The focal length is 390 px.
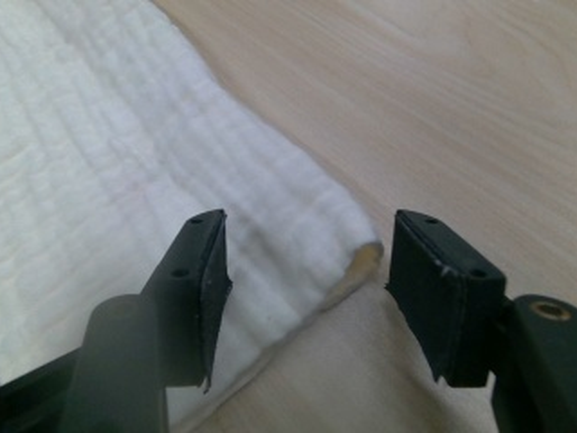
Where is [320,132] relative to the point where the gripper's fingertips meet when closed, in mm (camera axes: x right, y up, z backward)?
(6, 35, -24)

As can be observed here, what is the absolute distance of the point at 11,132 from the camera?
0.146 m

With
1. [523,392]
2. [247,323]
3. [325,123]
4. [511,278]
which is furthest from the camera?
[325,123]

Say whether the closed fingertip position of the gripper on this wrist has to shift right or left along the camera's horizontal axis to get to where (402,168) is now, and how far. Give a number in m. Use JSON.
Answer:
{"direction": "right", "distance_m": 0.032}

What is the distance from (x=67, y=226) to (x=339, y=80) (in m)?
0.109

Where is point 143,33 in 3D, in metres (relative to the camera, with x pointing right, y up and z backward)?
(-0.060, 0.075, -0.159)

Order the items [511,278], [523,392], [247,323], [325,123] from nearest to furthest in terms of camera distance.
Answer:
1. [523,392]
2. [247,323]
3. [511,278]
4. [325,123]

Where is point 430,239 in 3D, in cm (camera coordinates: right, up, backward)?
(2.9, -0.5, -8.1)

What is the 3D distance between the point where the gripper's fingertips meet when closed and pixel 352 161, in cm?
3.5

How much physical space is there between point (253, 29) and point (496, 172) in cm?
10.9

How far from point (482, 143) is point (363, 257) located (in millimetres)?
68

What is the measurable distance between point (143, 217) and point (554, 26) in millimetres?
165

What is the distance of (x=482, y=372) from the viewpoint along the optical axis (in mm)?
72

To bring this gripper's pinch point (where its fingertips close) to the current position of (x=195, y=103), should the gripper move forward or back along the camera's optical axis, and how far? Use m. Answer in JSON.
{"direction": "forward", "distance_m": 0.027}

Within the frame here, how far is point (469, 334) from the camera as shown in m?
0.070

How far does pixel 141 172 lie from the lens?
0.394 feet

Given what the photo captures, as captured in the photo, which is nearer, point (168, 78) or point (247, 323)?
point (247, 323)

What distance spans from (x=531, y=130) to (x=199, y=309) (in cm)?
12.4

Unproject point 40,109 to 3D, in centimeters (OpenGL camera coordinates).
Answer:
(-9.8, 4.2, -15.0)

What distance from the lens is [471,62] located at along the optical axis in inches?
5.78

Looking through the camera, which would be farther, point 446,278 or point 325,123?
point 325,123

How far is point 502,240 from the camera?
0.117 meters

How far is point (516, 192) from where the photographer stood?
0.123 m

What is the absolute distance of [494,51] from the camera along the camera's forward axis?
148mm

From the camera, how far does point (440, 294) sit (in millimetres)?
73

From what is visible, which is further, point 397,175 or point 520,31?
point 520,31

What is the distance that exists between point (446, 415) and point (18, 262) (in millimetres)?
133
